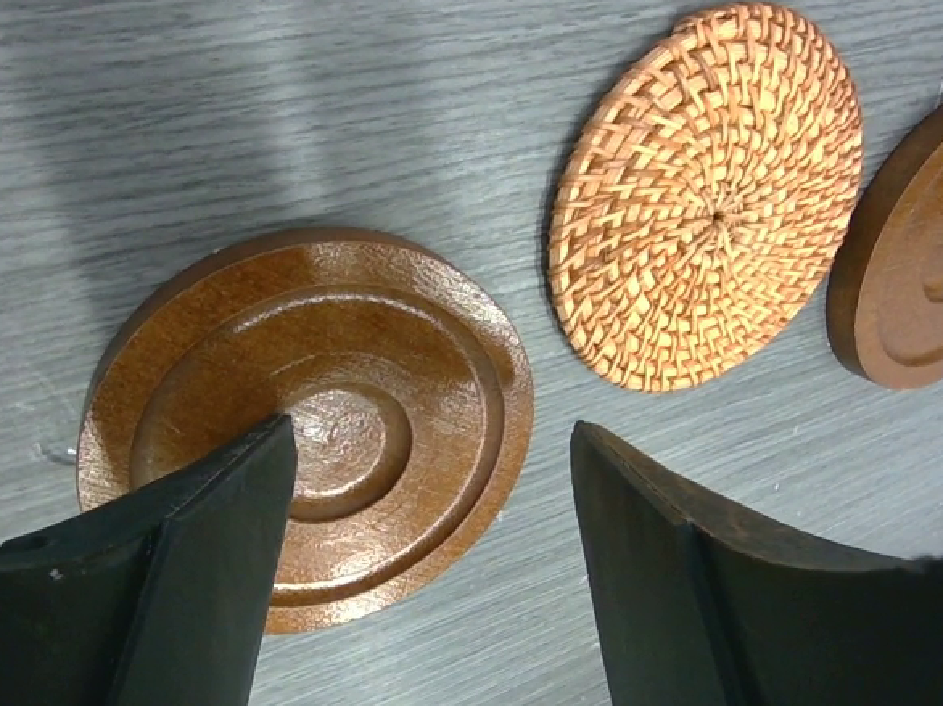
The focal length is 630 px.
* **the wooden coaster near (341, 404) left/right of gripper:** left
